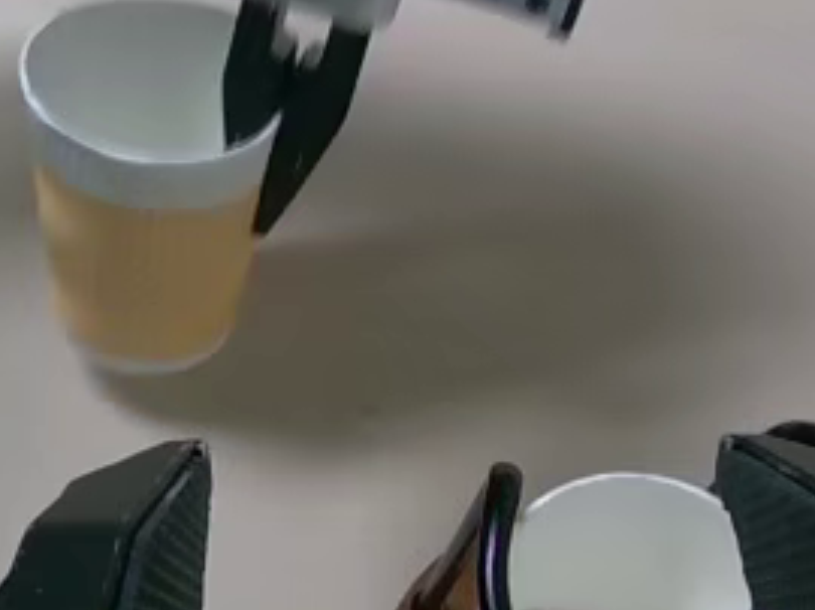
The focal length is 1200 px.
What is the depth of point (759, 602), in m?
0.10
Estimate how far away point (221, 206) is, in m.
0.29
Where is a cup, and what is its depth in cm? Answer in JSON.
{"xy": [146, 194], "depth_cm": 28.3}
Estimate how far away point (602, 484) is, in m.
0.25
